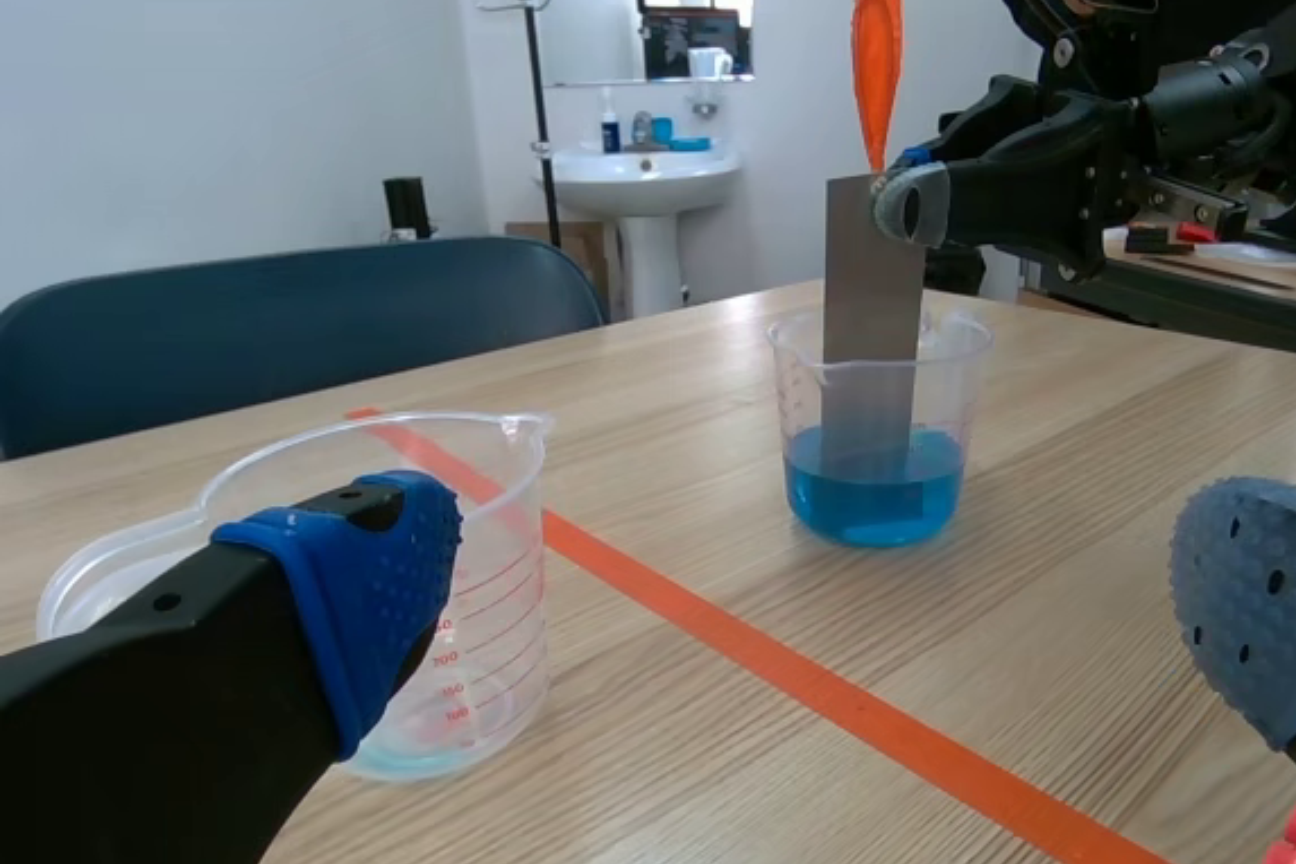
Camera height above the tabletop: 182 millimeters
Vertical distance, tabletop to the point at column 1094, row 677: 0 millimeters
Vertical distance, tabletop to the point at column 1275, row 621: 133 millimeters
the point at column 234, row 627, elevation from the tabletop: 142 millimeters
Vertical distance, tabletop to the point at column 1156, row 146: 158 millimeters
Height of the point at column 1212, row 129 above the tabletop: 163 millimeters
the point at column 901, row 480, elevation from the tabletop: 34 millimeters
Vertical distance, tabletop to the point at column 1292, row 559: 140 millimeters
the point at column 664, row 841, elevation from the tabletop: 0 millimeters
